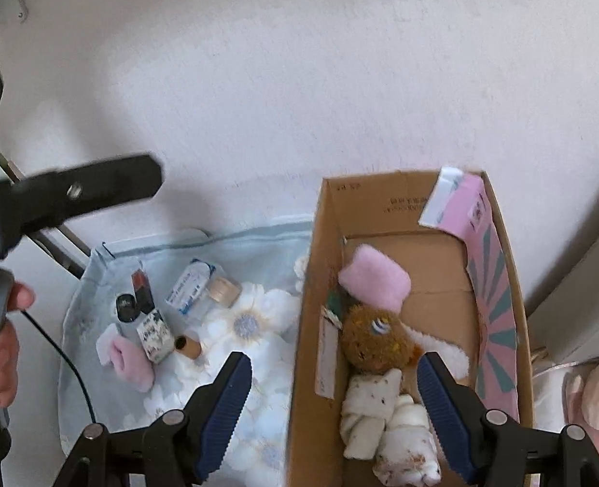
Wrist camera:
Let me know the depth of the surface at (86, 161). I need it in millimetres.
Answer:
It's about 325 mm away.
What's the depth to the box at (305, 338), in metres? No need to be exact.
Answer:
I'd estimate 0.20 m.
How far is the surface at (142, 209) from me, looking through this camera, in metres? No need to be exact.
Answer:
The depth is 0.40 m.
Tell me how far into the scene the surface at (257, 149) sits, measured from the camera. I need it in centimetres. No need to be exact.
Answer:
Maybe 31 cm.
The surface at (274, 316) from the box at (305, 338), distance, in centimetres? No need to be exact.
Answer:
It comes to 13 cm.
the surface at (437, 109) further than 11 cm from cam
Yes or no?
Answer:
yes
